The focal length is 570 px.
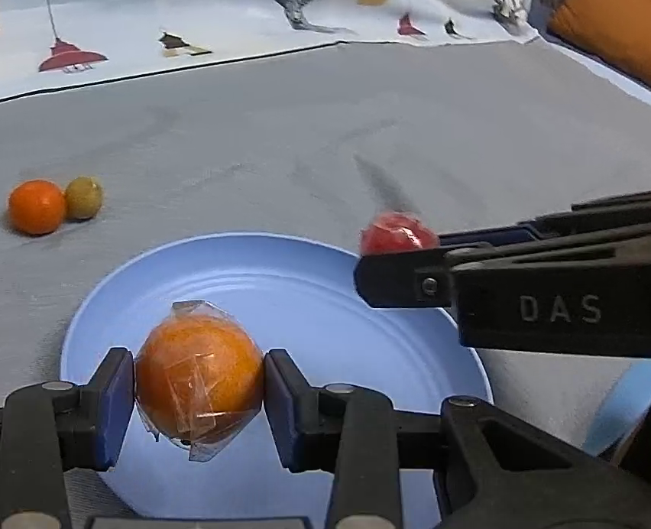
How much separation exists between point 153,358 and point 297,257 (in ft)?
0.641

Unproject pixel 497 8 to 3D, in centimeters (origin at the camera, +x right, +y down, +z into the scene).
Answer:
(39.8, -53.8, 111.5)

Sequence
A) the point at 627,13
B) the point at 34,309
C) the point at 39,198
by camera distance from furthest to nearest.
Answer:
the point at 627,13, the point at 39,198, the point at 34,309

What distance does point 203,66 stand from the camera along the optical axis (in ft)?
1.950

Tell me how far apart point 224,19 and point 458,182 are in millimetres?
403

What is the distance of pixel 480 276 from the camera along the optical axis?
0.413ft

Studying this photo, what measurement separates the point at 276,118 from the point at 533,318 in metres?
0.442

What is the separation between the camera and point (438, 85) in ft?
2.375

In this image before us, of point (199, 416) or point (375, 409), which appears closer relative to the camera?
point (375, 409)

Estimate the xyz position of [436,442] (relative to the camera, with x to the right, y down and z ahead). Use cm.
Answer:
(2.1, 3.2, 9.9)

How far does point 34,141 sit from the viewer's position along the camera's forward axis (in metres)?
0.402

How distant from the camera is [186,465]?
22.0cm

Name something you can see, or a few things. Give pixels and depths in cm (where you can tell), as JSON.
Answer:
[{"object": "light blue plate", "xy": [296, 295], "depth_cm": 32.2}, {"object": "red fruit", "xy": [395, 236]}, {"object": "plastic-wrapped orange", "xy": [198, 378], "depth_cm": 13.2}]

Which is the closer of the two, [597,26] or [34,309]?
[34,309]

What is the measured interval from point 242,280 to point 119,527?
25.9 cm

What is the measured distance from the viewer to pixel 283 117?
1.742ft

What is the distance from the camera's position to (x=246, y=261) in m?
0.320

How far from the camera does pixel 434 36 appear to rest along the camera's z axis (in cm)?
98.0
